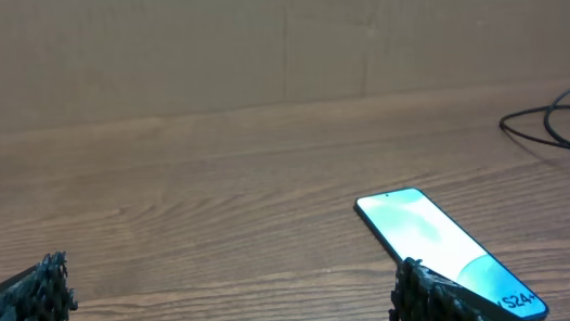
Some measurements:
Q: Camera view: the phone left or right of the gripper?
A: right
Q: Question for the scene: gripper goes 34 centimetres ahead in its facing direction — is the phone still beyond it? (Y/N)
A: N
